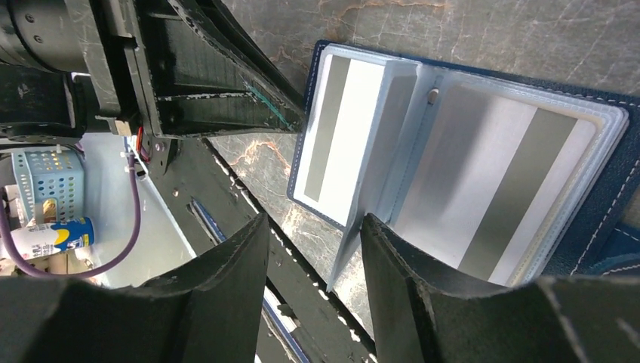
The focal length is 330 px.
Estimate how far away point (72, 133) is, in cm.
33.0
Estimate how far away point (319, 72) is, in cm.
18.5
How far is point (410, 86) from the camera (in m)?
0.139
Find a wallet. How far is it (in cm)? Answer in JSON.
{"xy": [485, 156], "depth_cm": 14.2}
